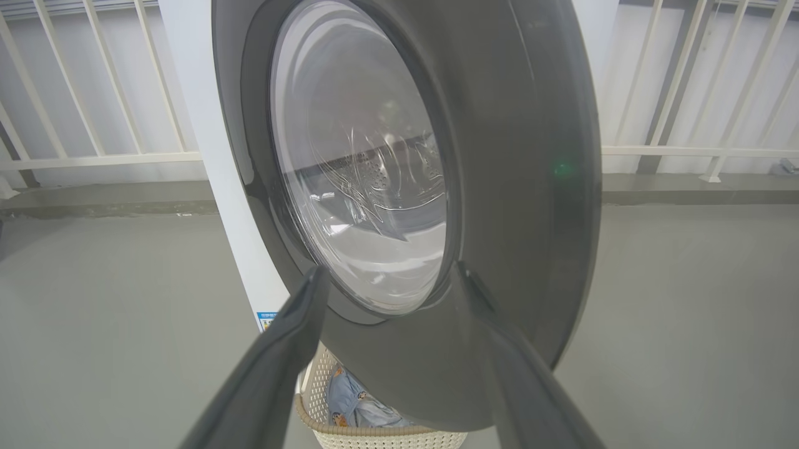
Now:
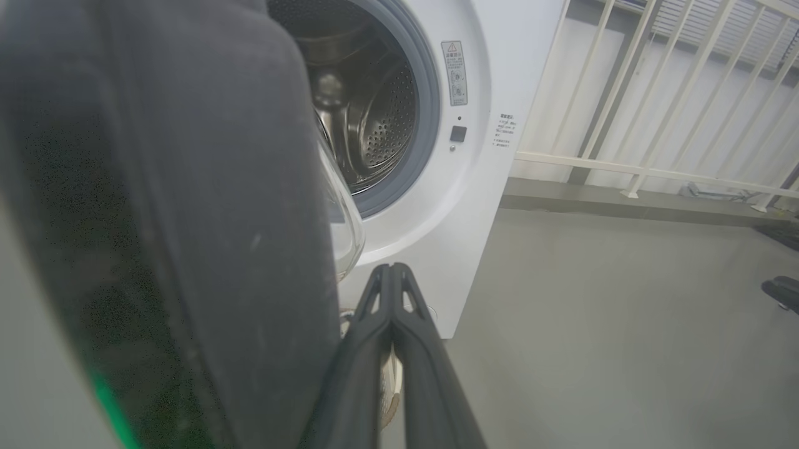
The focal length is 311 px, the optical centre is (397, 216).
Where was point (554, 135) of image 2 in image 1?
[617, 124]
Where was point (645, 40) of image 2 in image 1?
[709, 13]
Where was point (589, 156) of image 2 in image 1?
[659, 142]
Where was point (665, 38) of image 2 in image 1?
[732, 7]
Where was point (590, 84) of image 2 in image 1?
[652, 67]
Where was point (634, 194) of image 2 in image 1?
[716, 178]
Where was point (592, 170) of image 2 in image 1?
[663, 157]
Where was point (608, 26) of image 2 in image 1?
[664, 5]
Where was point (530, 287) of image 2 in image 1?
[606, 285]
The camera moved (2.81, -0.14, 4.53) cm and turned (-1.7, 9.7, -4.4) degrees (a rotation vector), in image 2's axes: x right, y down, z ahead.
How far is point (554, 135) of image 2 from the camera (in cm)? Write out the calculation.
In image 1: (617, 124)
Lens distortion: small
Without the rotation = (617, 124) rotated by (1.7, -9.7, 4.4) degrees = (553, 137)
Parallax in y = 137 − 135 = 2 px, too small to triangulate
Estimated depth ≈ 139.0 cm
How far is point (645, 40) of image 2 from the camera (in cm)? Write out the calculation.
In image 1: (709, 13)
Lens distortion: too large to triangulate
Estimated depth ≈ 116.5 cm
